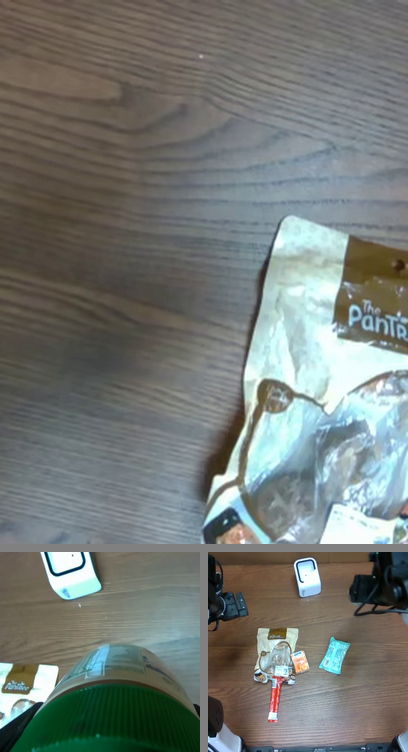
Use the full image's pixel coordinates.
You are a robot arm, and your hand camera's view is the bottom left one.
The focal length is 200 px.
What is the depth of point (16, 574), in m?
0.469
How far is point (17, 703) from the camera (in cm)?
39.1
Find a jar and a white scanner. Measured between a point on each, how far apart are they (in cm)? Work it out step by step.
Jar: pixel (115, 709), depth ≈ 6.1 cm
White scanner: pixel (68, 562), depth ≈ 36.3 cm
Offset in the image plane ≈ 18.9 cm
Depth offset = 36.3 − 6.1 = 30.2 cm
Total distance = √(offset in the image plane² + depth offset²) = √(18.9² + 30.2²) = 35.6 cm
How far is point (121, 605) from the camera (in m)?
0.397
